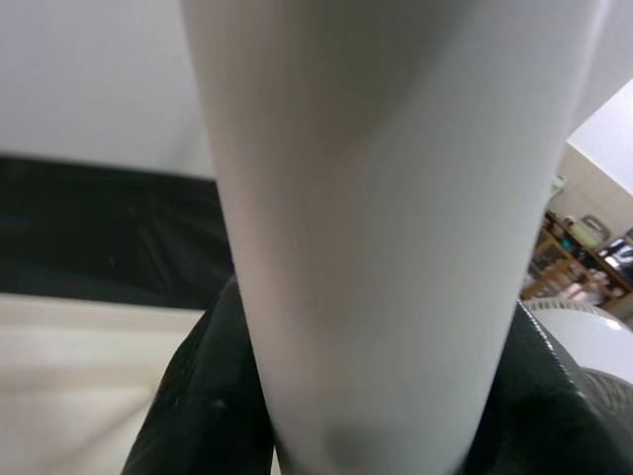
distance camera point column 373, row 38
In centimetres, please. About 4.0 centimetres
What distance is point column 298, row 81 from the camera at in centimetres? About 4.3 centimetres
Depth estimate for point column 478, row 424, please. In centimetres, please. About 6.2 centimetres
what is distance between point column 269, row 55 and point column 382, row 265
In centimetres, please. About 2.8 centimetres
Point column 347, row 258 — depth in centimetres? About 5.2 centimetres
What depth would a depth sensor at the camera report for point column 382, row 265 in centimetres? About 5.2 centimetres
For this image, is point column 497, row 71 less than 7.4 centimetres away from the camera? Yes
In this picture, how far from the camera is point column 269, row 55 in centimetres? About 4.3 centimetres
